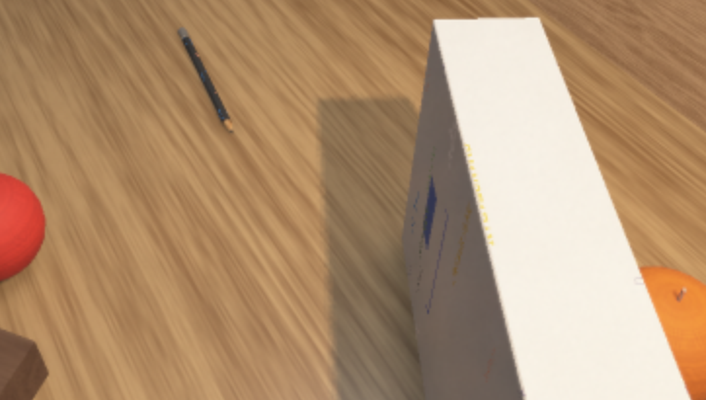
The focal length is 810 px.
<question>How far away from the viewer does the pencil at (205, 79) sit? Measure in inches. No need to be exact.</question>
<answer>Depth: 27 in.</answer>
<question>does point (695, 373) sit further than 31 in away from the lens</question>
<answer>nope</answer>
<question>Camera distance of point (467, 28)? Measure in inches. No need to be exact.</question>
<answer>Depth: 18 in.</answer>
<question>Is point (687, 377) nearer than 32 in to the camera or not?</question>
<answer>yep</answer>
